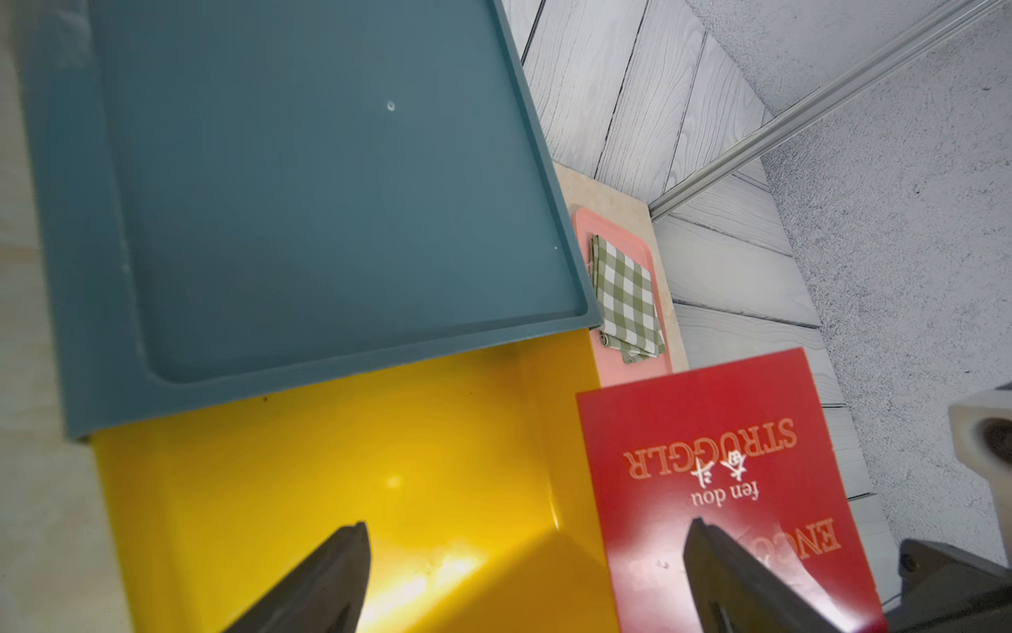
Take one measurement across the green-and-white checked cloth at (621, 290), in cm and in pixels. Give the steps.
Physical span ≈ 19.0 cm
Edge pixels: (612, 245), (637, 361)
Span in the image = sqrt((637 - 612)^2 + (361 - 245)^2) = 119 px
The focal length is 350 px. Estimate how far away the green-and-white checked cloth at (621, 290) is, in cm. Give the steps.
Distance = focal length * physical span / span in the image = 350 * 19.0 / 119 = 55.9 cm
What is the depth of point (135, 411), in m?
0.08
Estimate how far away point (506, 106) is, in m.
0.20
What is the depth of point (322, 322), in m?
0.11
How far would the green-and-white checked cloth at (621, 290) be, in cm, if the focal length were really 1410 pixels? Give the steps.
Distance = focal length * physical span / span in the image = 1410 * 19.0 / 119 = 225.1 cm
